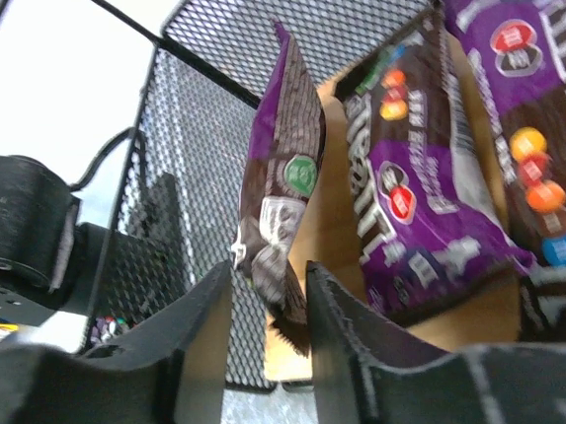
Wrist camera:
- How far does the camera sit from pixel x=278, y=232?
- 14 cm
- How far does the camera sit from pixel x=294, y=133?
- 15 cm
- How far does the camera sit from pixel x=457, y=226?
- 12 cm
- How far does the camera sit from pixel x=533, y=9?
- 13 cm
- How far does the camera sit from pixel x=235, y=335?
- 24 cm
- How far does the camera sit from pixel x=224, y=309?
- 14 cm
